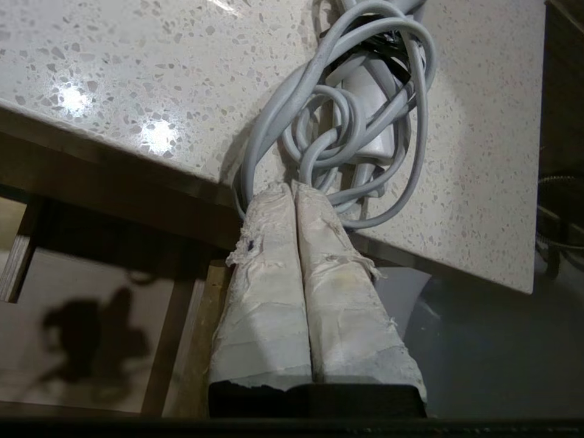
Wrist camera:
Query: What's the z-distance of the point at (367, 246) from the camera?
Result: 0.253 m
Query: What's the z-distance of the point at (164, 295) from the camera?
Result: 0.727 m
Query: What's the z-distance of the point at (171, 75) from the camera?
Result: 0.194 m
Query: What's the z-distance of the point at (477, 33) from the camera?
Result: 0.325 m
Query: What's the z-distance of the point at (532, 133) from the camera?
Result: 0.350 m
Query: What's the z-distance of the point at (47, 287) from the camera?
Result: 0.622 m
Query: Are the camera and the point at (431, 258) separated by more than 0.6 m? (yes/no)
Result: no
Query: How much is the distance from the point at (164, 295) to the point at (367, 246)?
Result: 0.569 m
